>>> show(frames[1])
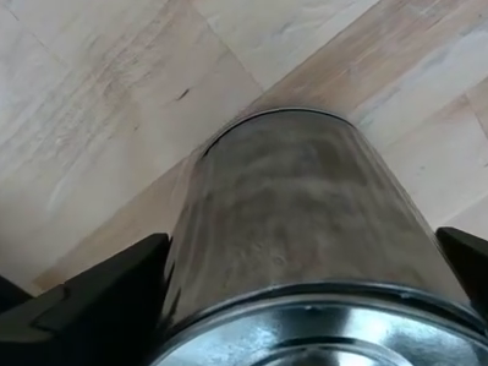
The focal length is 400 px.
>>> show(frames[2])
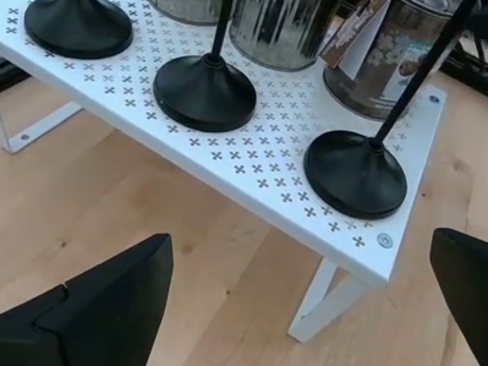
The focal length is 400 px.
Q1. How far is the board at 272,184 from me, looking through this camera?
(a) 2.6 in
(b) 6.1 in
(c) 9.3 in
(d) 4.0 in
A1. c

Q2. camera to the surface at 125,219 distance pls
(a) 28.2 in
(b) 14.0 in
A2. b

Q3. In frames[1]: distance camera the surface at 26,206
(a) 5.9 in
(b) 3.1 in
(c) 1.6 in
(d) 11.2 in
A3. a

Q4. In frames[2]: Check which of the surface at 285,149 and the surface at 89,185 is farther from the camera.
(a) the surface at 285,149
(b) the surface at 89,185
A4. b

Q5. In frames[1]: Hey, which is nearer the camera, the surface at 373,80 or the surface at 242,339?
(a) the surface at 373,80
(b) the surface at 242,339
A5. b

